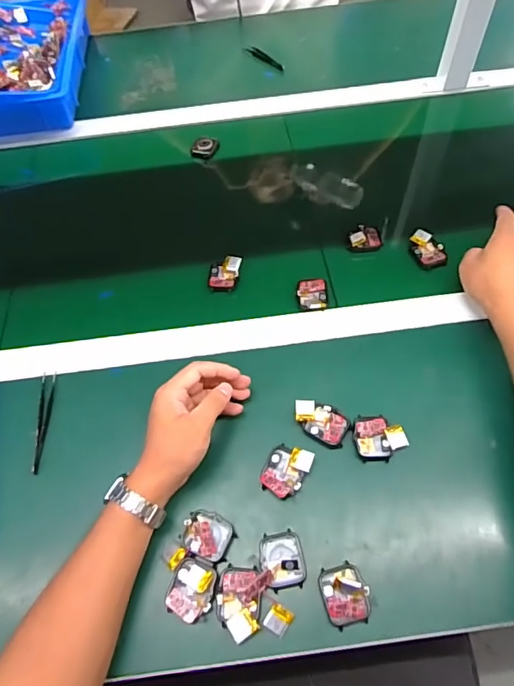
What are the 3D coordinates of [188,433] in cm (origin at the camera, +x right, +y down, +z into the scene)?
(-6.1, 8.1, 42.1)

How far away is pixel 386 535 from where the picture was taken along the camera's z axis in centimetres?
43.1

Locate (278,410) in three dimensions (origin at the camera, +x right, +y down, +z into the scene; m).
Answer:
(0.022, 0.071, 0.497)

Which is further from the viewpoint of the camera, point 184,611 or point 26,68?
point 26,68

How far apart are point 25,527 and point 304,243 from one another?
1.12m

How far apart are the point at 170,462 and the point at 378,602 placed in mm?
218

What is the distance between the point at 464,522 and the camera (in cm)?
43.3

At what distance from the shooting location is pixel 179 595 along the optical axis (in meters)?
0.41

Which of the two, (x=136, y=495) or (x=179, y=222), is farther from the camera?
(x=179, y=222)

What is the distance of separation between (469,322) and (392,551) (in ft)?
0.83

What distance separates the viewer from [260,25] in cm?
96.7

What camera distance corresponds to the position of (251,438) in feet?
1.60

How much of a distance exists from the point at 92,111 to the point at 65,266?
0.50 meters

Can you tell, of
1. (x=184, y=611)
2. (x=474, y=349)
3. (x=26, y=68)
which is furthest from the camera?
(x=26, y=68)

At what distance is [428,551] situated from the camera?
0.42 metres

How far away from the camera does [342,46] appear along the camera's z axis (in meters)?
0.98

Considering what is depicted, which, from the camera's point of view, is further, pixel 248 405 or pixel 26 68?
pixel 26 68

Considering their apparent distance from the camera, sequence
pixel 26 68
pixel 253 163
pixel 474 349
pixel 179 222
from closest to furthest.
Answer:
1. pixel 474 349
2. pixel 26 68
3. pixel 253 163
4. pixel 179 222

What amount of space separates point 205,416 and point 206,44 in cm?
83.5

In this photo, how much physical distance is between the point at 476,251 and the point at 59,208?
951mm

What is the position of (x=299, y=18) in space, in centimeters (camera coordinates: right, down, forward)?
(8.9, -68.1, 99.0)

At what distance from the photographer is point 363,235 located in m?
0.60

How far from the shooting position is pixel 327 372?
510mm
